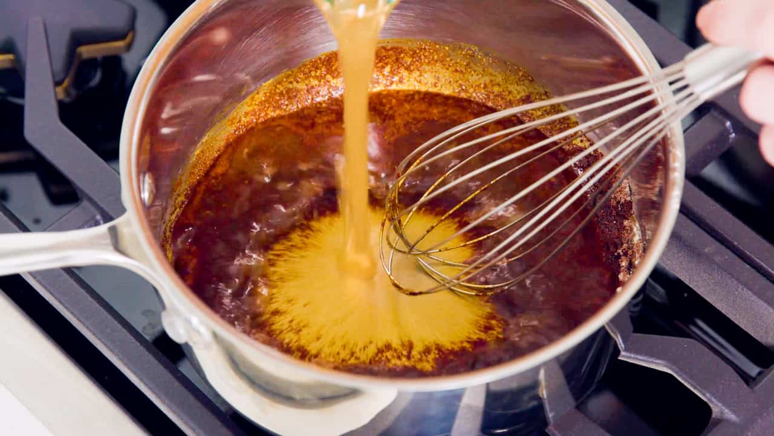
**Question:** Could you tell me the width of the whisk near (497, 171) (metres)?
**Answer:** Approximately 0.053 metres

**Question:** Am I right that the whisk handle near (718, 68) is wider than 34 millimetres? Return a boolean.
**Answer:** False

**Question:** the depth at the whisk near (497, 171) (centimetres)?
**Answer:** Approximately 43.3 centimetres

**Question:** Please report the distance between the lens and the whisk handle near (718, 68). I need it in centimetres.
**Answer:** Approximately 33.1 centimetres

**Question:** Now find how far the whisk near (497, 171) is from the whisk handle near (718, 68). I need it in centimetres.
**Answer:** Approximately 11.9 centimetres

